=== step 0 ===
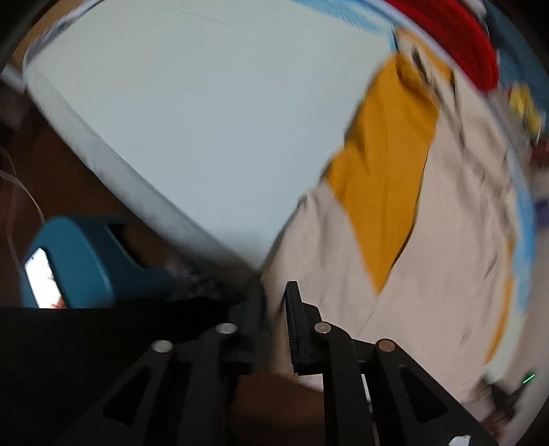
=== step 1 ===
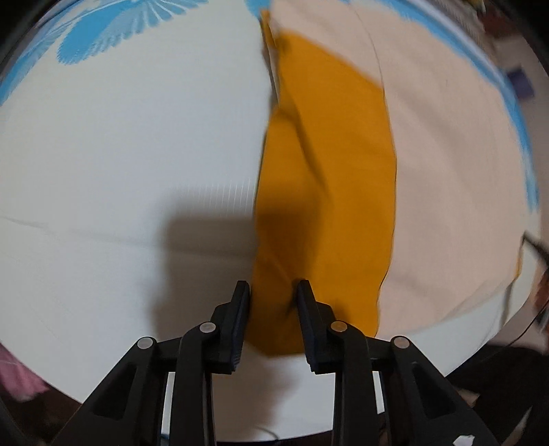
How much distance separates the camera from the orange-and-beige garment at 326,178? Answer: roughly 12.2 cm
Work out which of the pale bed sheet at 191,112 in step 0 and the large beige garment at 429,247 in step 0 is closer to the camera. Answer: the pale bed sheet
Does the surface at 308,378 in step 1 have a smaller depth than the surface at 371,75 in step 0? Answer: yep
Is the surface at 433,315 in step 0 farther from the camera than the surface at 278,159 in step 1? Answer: yep
